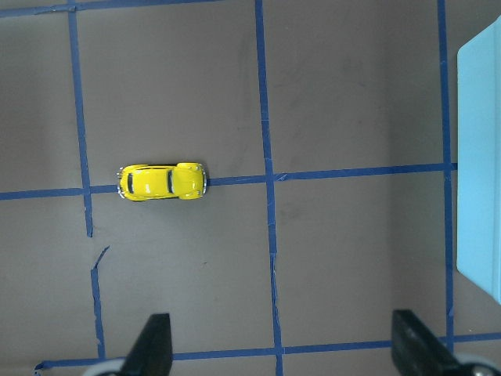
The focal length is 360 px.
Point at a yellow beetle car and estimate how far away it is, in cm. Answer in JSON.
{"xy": [183, 180], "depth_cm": 44.7}
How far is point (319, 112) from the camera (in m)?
0.48
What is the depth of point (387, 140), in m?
0.48
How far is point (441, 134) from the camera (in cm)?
47.9
